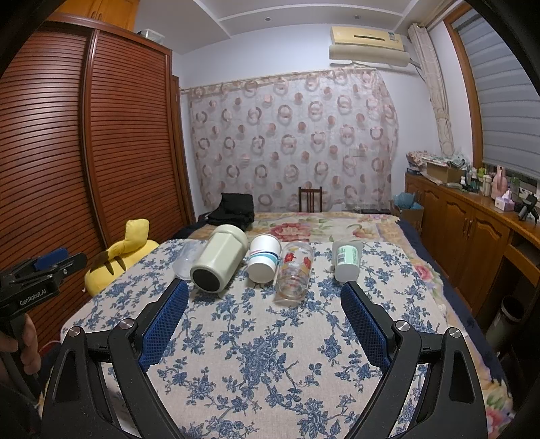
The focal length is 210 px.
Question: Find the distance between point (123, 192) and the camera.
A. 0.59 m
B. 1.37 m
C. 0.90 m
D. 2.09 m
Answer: C

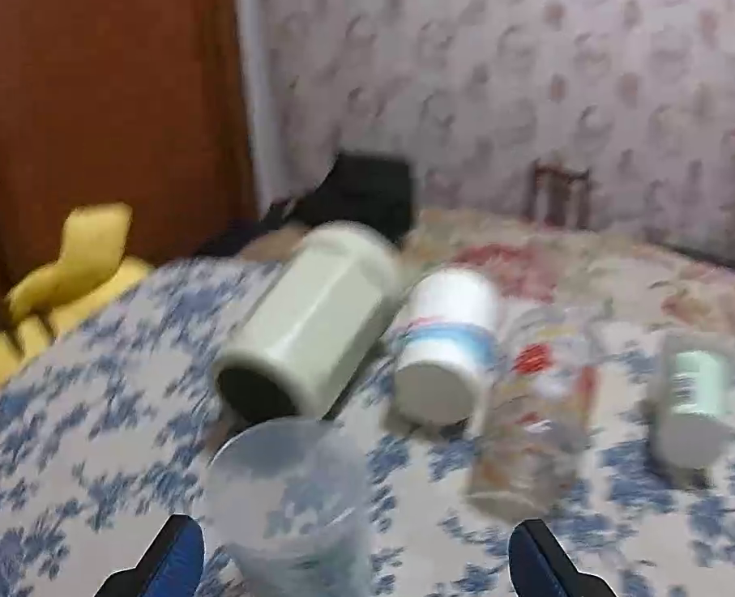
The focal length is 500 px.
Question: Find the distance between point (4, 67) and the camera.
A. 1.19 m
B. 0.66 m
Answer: B

